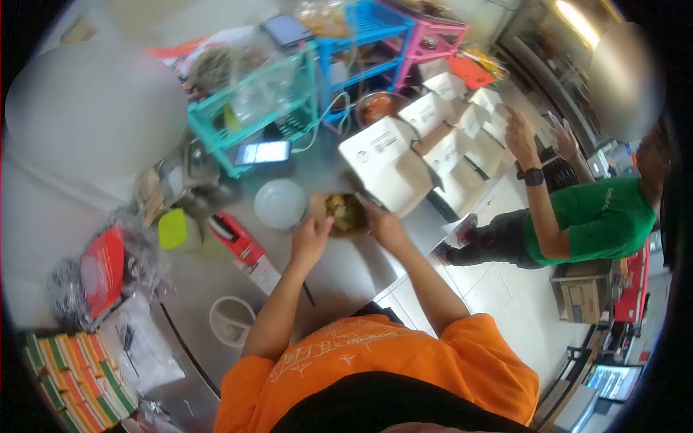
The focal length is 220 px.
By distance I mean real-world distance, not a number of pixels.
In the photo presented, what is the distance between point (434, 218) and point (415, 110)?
0.324m

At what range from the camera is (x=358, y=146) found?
0.562 meters

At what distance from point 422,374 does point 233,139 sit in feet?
1.844

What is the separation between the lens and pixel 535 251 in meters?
0.553

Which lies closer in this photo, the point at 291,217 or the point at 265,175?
the point at 291,217

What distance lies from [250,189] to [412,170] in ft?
1.678

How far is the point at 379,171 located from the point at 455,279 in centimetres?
180.3

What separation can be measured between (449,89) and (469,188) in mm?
386

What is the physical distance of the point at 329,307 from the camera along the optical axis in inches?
21.88

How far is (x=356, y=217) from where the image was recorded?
549 mm

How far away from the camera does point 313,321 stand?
0.550m

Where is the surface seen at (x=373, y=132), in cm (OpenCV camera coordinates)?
(9.5, -23.1, 56.8)

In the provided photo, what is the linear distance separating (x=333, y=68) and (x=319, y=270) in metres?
0.498

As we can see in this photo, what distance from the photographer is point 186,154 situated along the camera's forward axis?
0.520 meters

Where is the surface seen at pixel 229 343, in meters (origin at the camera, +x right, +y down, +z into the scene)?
(-0.262, 0.304, 0.431)

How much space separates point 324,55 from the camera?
15.22 inches

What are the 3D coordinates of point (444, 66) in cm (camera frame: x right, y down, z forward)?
(41.8, -60.0, 65.4)

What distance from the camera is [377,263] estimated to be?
57.2cm

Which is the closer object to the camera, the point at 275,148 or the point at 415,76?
the point at 275,148

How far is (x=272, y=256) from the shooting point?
2.157 feet
